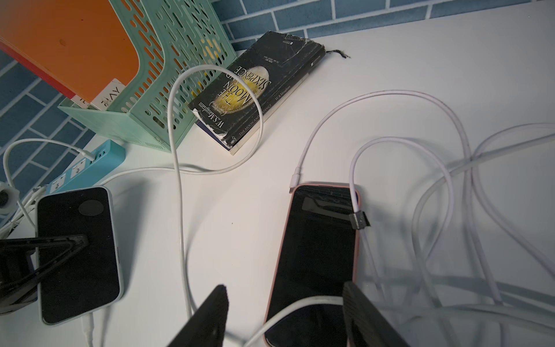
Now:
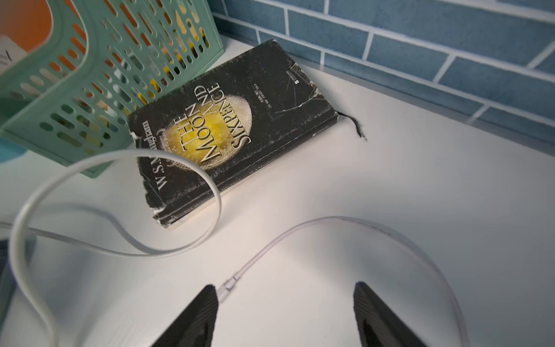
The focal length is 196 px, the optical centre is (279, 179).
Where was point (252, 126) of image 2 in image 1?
[269, 75]
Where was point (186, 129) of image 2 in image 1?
[227, 95]
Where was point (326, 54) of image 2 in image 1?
[307, 29]
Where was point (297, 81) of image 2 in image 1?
[291, 43]
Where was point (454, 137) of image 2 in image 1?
[413, 31]
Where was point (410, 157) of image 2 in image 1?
[384, 54]
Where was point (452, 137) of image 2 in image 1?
[411, 32]
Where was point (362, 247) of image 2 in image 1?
[366, 109]
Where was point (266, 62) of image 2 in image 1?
[268, 43]
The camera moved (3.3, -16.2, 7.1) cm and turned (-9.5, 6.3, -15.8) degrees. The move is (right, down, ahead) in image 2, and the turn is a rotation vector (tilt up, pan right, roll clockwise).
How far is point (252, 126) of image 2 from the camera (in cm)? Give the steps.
Match in image 1: (269, 75)
Lens distortion: small, but non-square pixels can throw off triangulation
Depth by eye ~ 22.8 cm
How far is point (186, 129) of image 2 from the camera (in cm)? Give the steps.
Match in image 1: (227, 95)
Lens distortion: small
Corrected for the turn = (227, 95) rotated by (9.5, -6.3, 15.8) degrees = (230, 34)
Parallax in y = 34 - 129 = -95 px
Pixels from centre = 34 - 179 = -145 px
Depth = (focal length * move down - pixels from centre * move ahead) / parallax = (196 * (-16.2) - (-145) * 7.1) / (-95) = (-3175.2 - (-1029.5)) / (-95) = -2145.7 / (-95) = 22.6 cm
